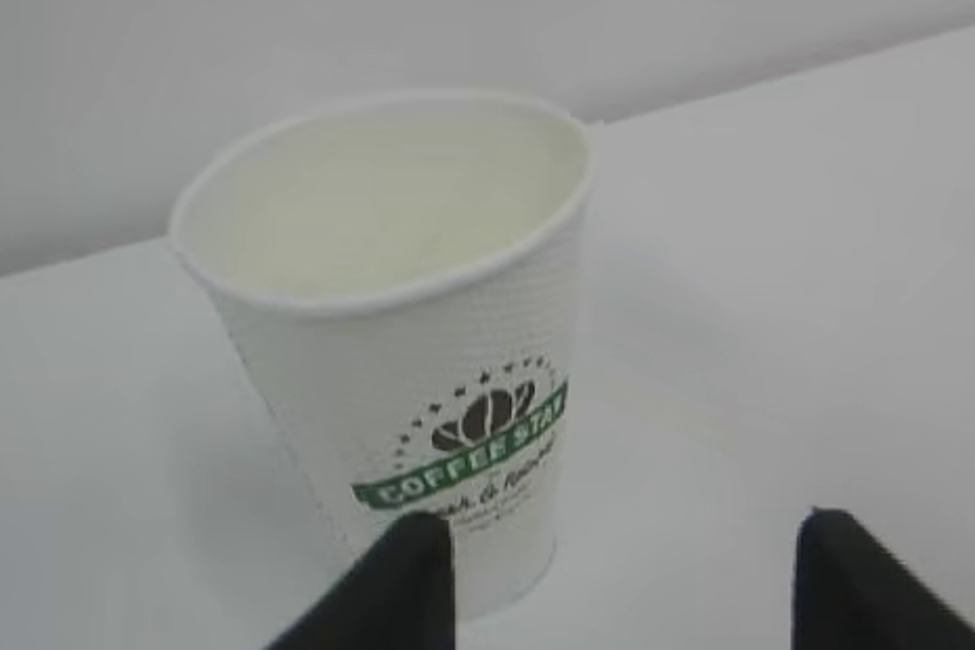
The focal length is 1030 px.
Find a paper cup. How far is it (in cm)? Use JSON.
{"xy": [416, 393], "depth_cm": 20.6}
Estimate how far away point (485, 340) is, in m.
0.207
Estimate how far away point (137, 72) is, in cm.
40.5
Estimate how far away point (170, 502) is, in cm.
30.3
